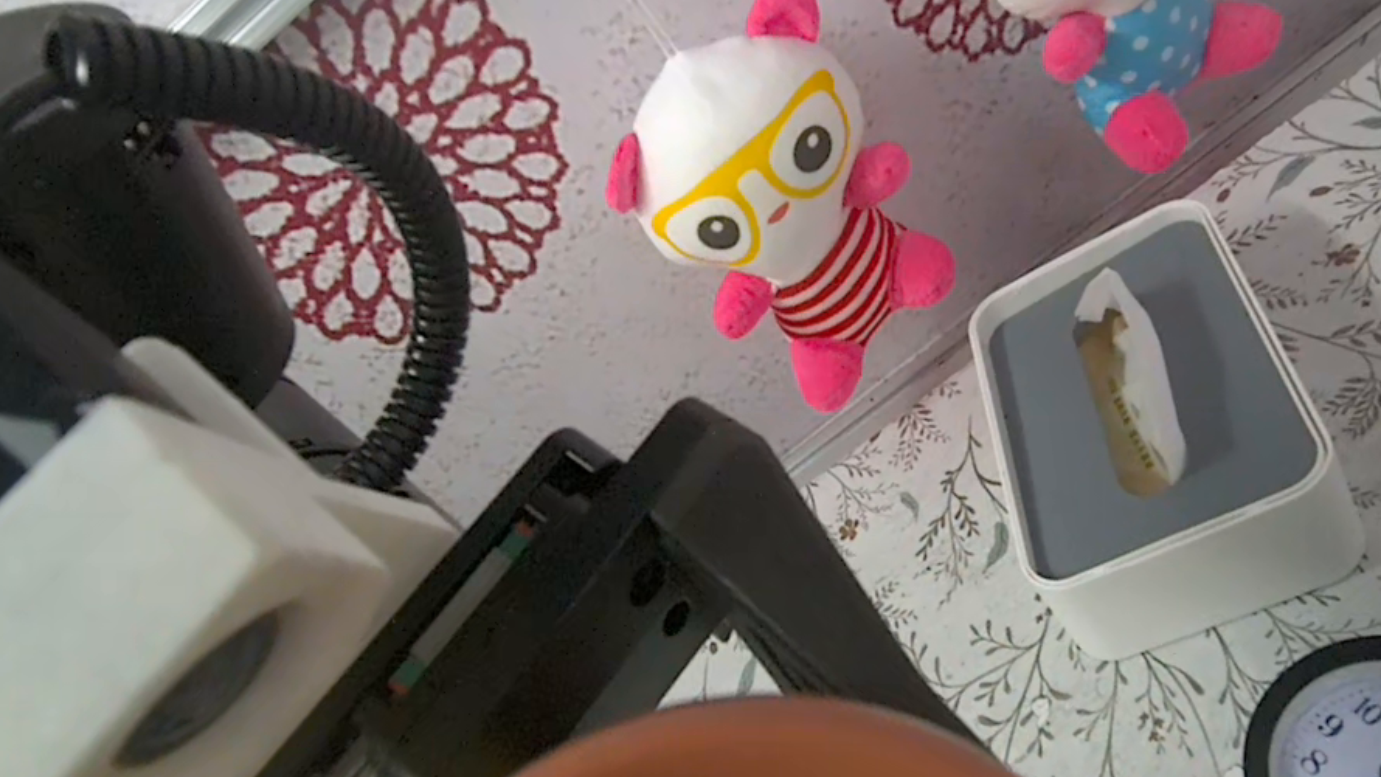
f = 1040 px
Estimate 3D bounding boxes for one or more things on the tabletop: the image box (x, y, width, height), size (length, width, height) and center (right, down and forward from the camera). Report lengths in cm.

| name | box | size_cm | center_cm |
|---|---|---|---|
| white tissue box | [968, 200, 396, 458] | [18.7, 12.7, 5.7] | [20.7, 1.9, 46.3] |

